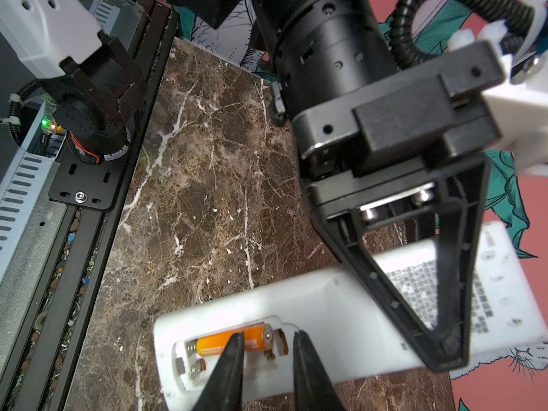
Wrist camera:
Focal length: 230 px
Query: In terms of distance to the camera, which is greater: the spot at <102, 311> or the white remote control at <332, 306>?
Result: spot at <102, 311>
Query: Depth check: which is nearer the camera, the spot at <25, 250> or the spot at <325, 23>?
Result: spot at <325, 23>
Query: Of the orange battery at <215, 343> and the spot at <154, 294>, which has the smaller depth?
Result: orange battery at <215, 343>
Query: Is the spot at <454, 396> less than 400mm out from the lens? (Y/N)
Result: N
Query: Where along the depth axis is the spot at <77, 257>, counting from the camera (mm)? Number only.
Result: 286
